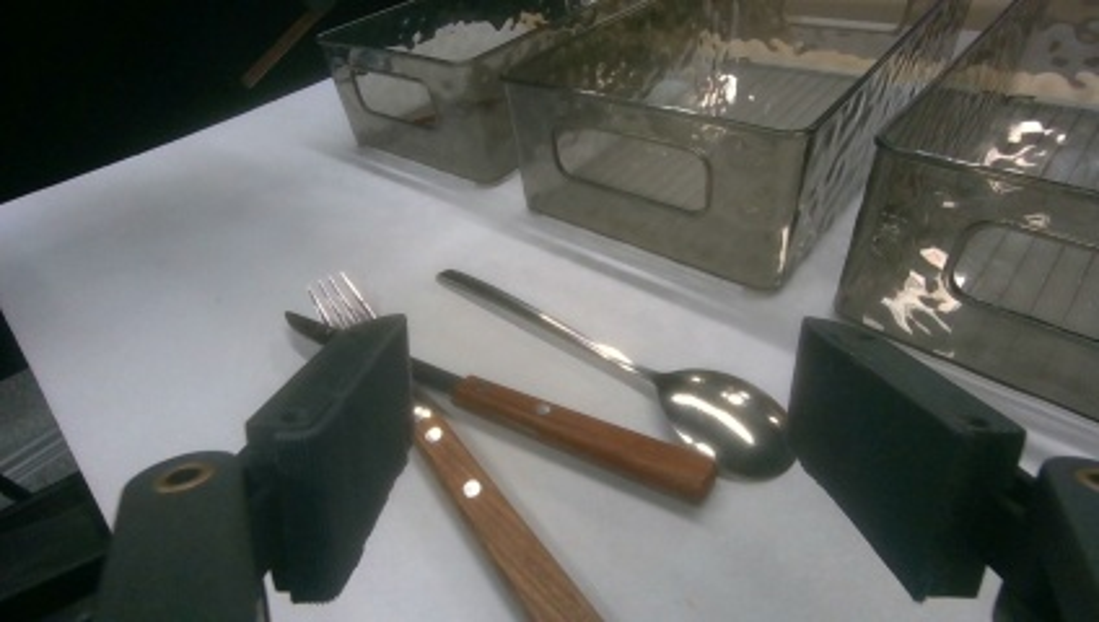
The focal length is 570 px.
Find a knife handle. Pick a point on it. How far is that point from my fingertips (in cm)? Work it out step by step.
Where the fingertips would meet: pixel (593, 343), depth ≈ 11.2 cm
Knife handle: pixel (670, 467), depth ≈ 17.8 cm
Forward = object depth - fingertip depth = 17.8 - 11.2 = 6.6 cm
Right of the fingertips ≈ 3.0 cm
Down from the fingertips ≈ 4.3 cm
Straight-line distance = sqrt(forward^2 + right^2 + down^2) = sqrt(6.6^2 + 3.0^2 + 4.3^2) = 8.4 cm
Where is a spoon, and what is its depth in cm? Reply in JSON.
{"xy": [727, 418], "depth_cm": 20.3}
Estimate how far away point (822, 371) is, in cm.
9.3
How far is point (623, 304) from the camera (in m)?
0.257
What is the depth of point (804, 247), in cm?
25.1
